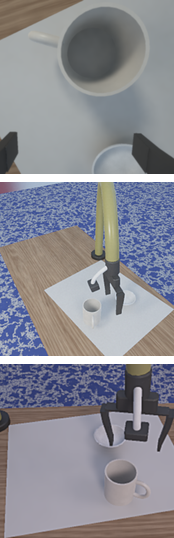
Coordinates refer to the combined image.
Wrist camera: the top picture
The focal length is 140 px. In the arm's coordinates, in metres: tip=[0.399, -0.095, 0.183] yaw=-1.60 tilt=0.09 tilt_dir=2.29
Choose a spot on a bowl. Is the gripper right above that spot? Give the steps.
Bowl: pixel (116, 161)
Where the gripper would land: (75, 106)
Gap right in the picture: about 0.070 m
Gap up in the picture: about -0.092 m
Picture right, in the arm's axes = (cos(yaw), sin(yaw)) = (cos(-1.60), sin(-1.60)) = (-0.029, -1.000)
Picture up, in the arm's axes = (-sin(yaw), cos(yaw)) = (1.000, -0.029)
Move = gap right * picture right + gap up * picture up = 0.070 * (-0.029, -1.000) + (-0.092) * (1.000, -0.029) = (-0.094, -0.067) m
New position = tip + move = (0.399, -0.095) + (-0.094, -0.067) = (0.305, -0.162) m
Distance to move = sqrt((-0.094)^2 + (-0.067)^2) = 0.115 m
Lined up (within 0.02 m)? 0.115 >= 0.02, so no
